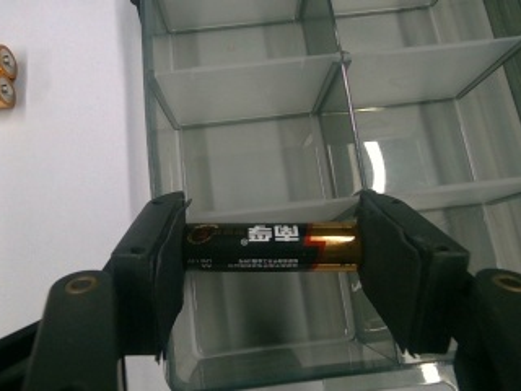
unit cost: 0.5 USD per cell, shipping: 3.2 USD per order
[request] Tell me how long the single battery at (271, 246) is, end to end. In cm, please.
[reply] 4.2 centimeters.
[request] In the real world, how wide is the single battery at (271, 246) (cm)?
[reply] 1.1 centimeters.
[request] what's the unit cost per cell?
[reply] 0.5 USD
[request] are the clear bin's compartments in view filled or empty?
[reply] The compartments in view look empty.
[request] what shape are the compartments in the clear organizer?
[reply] rectangular
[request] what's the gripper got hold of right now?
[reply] a black and gold battery
